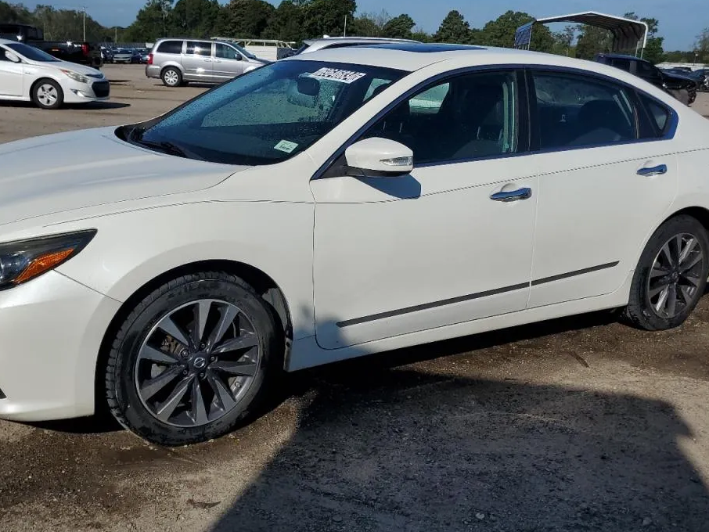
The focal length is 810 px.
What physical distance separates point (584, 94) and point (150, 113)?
14.0m

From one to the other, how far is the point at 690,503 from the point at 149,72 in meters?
28.6

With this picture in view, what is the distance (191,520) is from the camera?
9.63 feet

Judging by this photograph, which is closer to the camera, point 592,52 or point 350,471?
point 350,471

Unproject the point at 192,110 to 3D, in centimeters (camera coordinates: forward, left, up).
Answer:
(454, 92, 88)

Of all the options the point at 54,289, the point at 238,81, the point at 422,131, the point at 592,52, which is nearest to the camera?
the point at 54,289

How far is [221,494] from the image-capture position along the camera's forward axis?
3112 mm

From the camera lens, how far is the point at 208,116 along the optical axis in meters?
4.38

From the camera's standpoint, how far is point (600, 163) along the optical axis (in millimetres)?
4464

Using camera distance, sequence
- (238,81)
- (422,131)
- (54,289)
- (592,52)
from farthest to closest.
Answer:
1. (592,52)
2. (238,81)
3. (422,131)
4. (54,289)

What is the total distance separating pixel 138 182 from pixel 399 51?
186 cm

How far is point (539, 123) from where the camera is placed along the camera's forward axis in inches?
171

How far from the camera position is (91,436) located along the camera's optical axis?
3.48m

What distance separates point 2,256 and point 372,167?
151cm

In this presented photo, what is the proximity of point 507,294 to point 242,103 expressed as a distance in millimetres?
1745

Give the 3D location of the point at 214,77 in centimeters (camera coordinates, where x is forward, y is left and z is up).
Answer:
(2872, 505, 677)

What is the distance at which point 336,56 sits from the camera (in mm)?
4547

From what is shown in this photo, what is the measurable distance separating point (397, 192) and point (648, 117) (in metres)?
1.99

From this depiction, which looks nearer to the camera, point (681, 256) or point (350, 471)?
point (350, 471)

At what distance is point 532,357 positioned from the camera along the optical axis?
4684 mm

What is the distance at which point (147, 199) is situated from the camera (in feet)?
10.4

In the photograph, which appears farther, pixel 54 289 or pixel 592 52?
pixel 592 52

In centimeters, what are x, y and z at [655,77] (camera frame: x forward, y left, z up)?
(2549, -928, 586)
